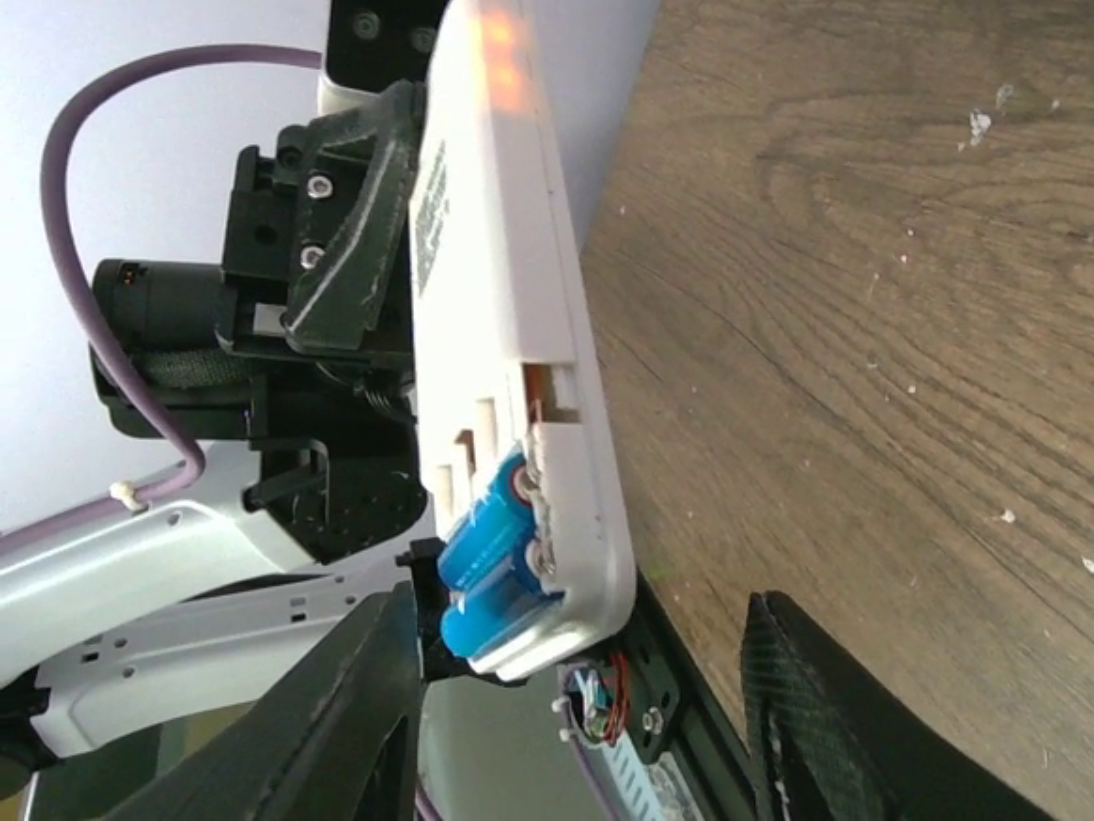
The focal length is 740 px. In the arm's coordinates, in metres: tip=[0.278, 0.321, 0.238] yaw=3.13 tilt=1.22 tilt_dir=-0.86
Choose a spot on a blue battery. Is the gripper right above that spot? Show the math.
Blue battery: pixel (508, 596)
Where the gripper would land: (610, 634)
Gap right in the image ≈ -0.010 m
Gap up in the image ≈ 0.005 m
Image right, in the arm's axes = (cos(yaw), sin(yaw)) = (cos(3.13), sin(3.13)) = (-1.000, 0.012)
Image up, in the arm's axes = (-sin(yaw), cos(yaw)) = (-0.012, -1.000)
Move = gap right × image right + gap up × image up = -0.010 × (-1.000, 0.012) + 0.005 × (-0.012, -1.000) = (0.010, -0.005) m
Target = tip + move = (0.278, 0.321) + (0.010, -0.005) = (0.288, 0.316) m
Distance to move = √(0.010² + (-0.005)²) = 0.011 m
Lined up (within 0.02 m)? 0.011 < 0.02, so yes
